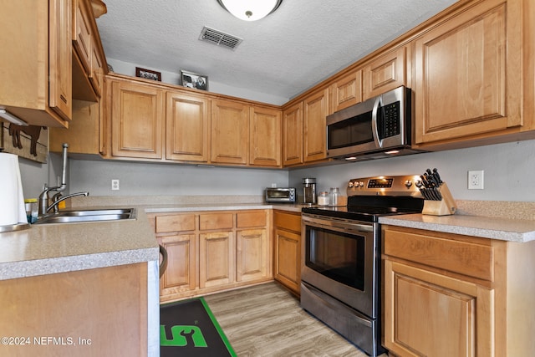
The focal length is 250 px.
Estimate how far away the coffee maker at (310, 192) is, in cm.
301.2
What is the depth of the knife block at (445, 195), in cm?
163.9
